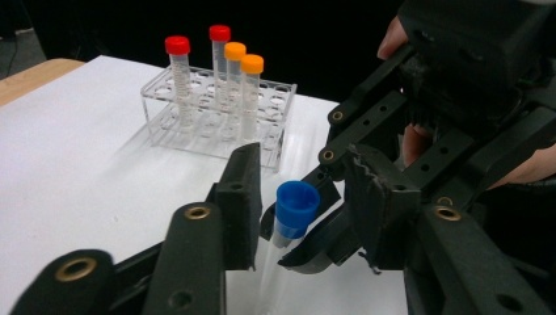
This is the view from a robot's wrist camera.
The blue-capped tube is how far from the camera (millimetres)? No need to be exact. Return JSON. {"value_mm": 103}
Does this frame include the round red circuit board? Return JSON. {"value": false}
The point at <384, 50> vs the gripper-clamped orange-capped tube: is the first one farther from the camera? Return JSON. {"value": null}
